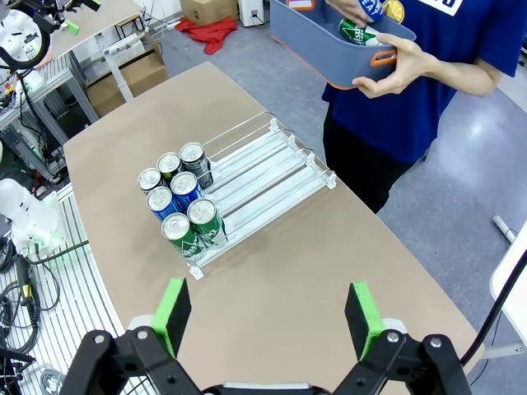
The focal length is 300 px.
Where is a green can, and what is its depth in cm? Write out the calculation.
Pixel: (207, 222)
Endpoints: (196, 230), (220, 217)
Apparent span = sqrt((220 - 196)**2 + (230 - 217)**2) = 27 px
Physical span ~ 4.9 cm
Distance from the camera = focal length * physical span / apparent span = 300 * 4.9 / 27 = 54.4 cm
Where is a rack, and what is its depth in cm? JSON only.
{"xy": [264, 170], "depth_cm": 70.6}
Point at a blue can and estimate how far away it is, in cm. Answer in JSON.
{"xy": [161, 202], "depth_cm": 52.3}
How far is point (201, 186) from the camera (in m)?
0.676
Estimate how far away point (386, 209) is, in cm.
163.9
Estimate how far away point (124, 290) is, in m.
0.587
